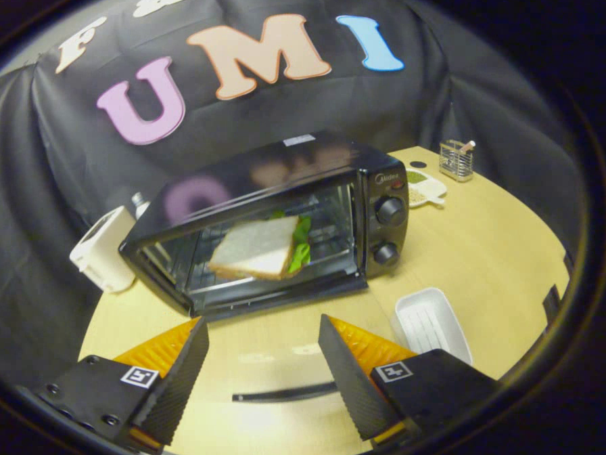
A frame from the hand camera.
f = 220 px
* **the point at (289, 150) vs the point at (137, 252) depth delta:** 0.107 m
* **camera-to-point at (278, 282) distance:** 0.295 m
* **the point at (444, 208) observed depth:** 0.410 m
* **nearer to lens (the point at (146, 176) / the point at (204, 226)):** the point at (204, 226)
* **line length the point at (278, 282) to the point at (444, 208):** 0.386 m
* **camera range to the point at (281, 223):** 0.284 m
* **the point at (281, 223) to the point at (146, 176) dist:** 0.604 m
